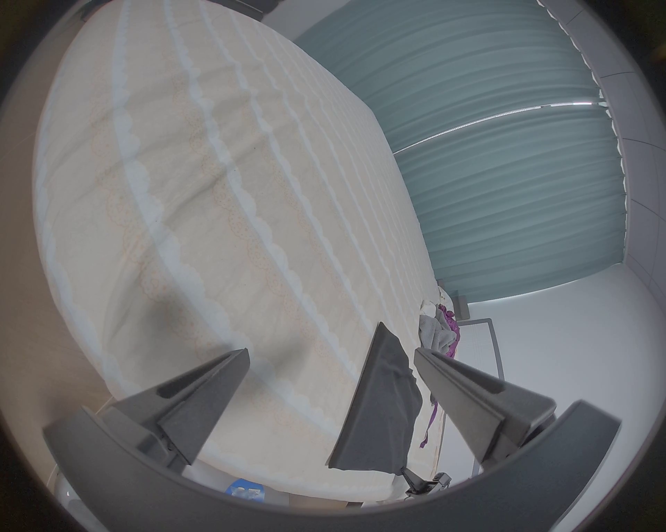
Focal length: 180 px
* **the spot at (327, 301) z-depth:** 20.6 cm
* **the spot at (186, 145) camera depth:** 10.1 cm
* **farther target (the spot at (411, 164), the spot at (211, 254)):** the spot at (411, 164)
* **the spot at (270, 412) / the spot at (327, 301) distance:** 12.6 cm
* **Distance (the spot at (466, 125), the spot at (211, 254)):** 179.1 cm
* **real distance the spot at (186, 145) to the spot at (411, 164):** 166.3 cm
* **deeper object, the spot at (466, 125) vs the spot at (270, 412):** the spot at (466, 125)
